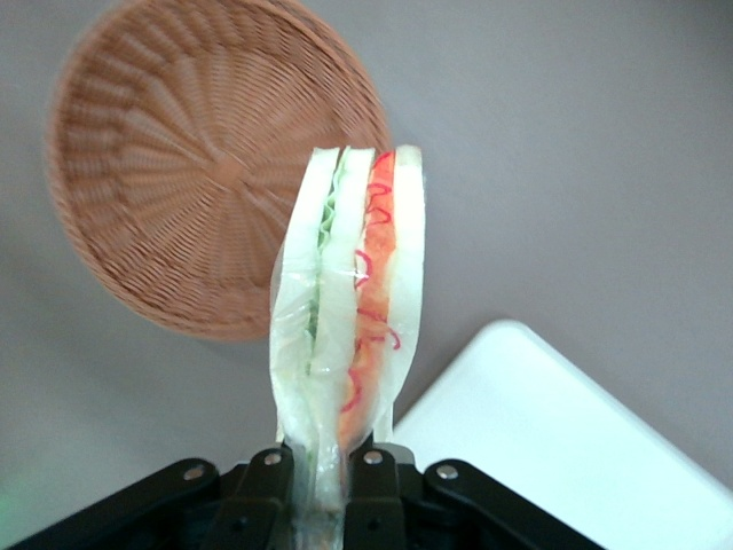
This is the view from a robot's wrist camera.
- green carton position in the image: not in this picture
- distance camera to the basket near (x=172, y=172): 41 cm
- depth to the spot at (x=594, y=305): 43 cm
